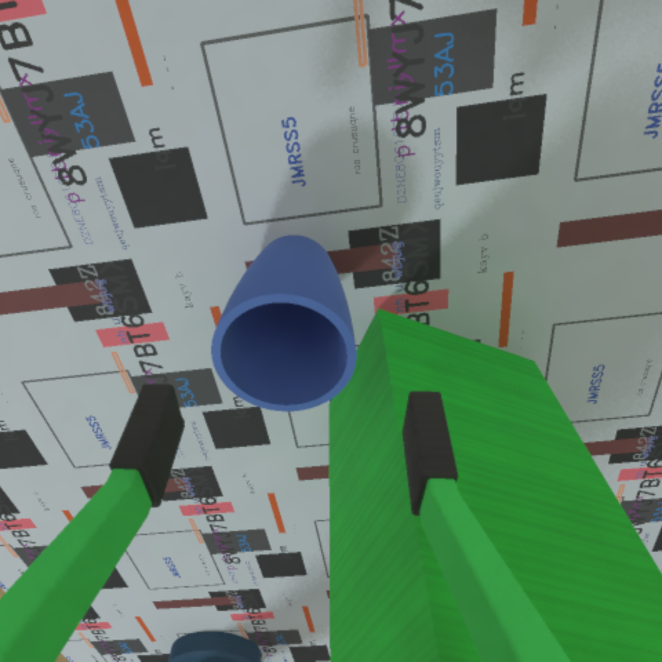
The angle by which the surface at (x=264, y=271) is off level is 85°.
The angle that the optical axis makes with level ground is 57°.
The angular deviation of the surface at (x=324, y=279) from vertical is 5°.
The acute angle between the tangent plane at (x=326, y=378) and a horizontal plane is 88°.
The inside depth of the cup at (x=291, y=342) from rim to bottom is 0.072m.
